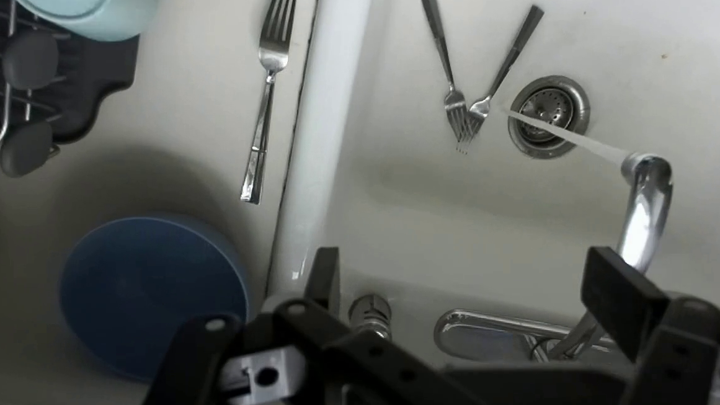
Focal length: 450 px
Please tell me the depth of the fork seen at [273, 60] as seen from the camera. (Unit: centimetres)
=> Roughly 41.3 cm.
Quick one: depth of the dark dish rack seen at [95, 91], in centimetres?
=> 40.4 cm or so.
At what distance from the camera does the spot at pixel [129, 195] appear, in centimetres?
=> Estimated at 45.7 cm.
